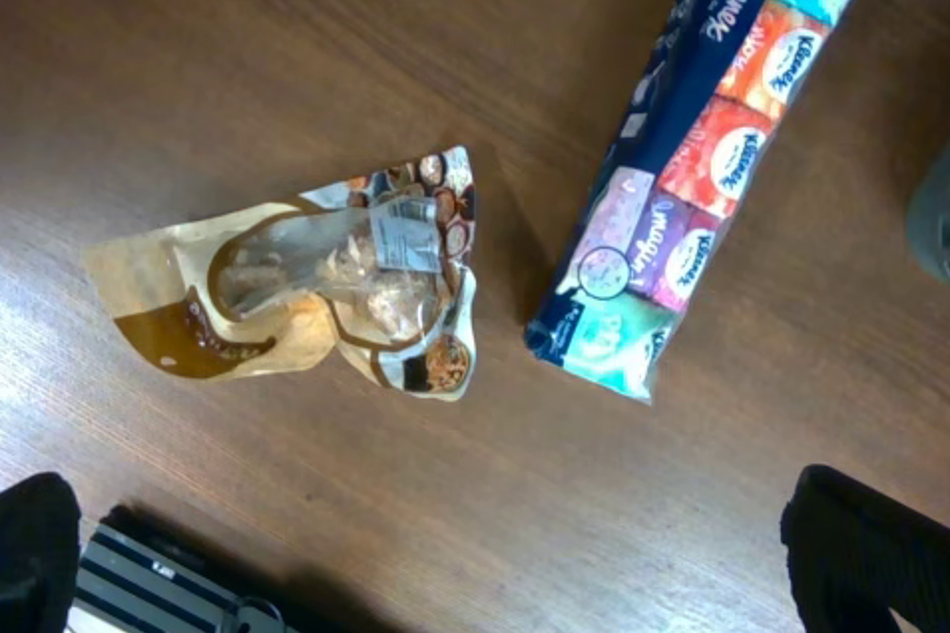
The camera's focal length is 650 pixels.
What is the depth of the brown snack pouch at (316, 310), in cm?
34.1
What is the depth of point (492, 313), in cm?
39.5
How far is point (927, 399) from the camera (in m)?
0.400
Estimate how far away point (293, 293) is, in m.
0.351
